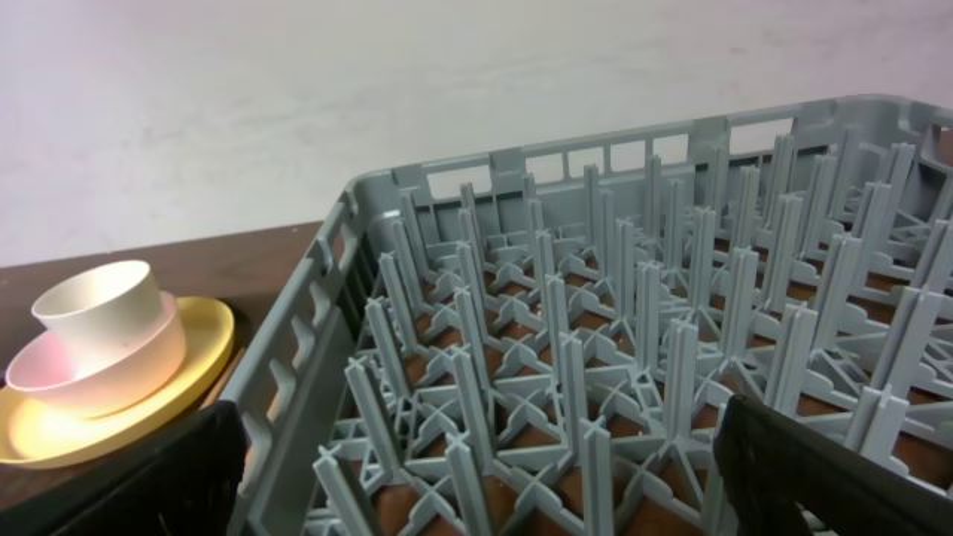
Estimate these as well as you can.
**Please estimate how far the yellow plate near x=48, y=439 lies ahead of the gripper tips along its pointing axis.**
about 19.3 cm

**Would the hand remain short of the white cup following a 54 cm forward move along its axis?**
nope

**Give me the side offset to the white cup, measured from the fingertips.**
26.2 cm to the left

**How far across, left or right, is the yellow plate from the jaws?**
31.3 cm to the left

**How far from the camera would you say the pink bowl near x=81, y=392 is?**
about 34.0 cm

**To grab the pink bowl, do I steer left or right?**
left

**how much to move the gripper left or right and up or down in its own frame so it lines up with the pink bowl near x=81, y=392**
27.9 cm to the left, 15.2 cm down

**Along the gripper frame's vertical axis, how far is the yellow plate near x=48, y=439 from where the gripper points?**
19.2 cm down

